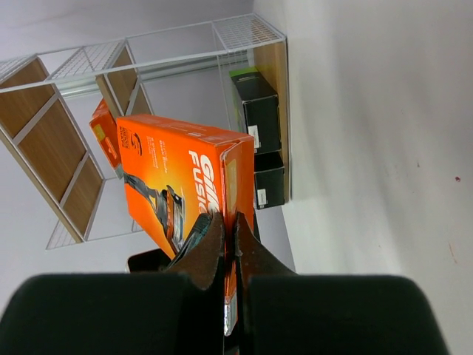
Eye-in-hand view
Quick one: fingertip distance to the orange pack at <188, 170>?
Approximately 39 millimetres
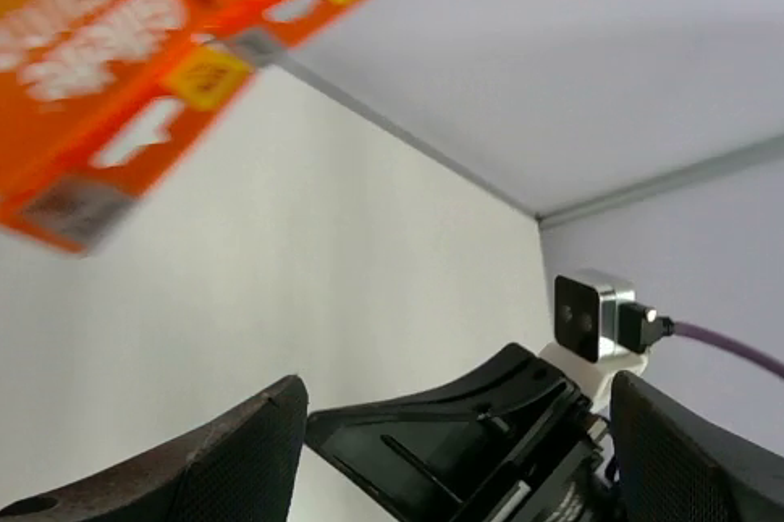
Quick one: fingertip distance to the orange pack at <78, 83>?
Approximately 124 millimetres
